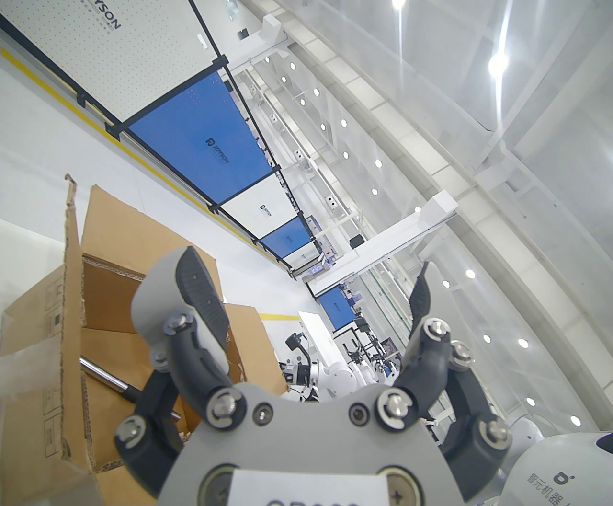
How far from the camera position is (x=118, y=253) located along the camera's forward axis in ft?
1.037

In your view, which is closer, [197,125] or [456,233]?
[197,125]

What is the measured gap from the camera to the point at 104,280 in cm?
30.9

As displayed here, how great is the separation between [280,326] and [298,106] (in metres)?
7.998

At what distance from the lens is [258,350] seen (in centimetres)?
55.6

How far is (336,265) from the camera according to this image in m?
6.419

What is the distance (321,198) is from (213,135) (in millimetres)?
5471

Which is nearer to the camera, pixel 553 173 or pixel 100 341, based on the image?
pixel 100 341

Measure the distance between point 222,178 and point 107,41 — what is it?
152.7 centimetres

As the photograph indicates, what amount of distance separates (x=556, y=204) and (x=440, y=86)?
3296 mm

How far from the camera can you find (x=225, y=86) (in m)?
1.989

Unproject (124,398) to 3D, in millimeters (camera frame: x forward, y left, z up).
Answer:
(362, 314, -244)

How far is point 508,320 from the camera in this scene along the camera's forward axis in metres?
5.358

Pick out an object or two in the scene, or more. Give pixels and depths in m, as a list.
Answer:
- box (109, 248): 0.306 m

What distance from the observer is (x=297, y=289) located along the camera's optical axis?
5492mm

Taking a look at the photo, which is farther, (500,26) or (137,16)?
(500,26)

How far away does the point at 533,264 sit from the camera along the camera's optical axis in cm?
452.0

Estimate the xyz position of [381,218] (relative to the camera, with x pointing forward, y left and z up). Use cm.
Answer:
(746.1, -230.3, 113.3)
